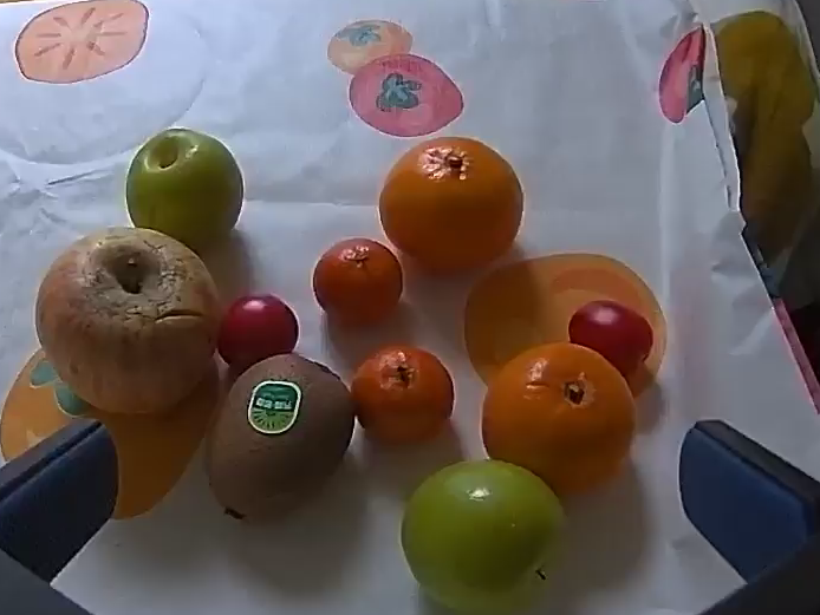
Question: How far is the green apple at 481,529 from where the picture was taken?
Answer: 27.2 cm.

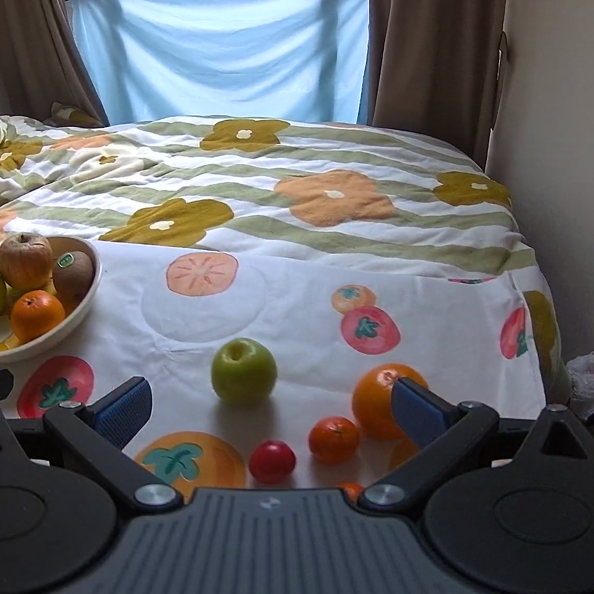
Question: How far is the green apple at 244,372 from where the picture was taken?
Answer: 28.5 cm.

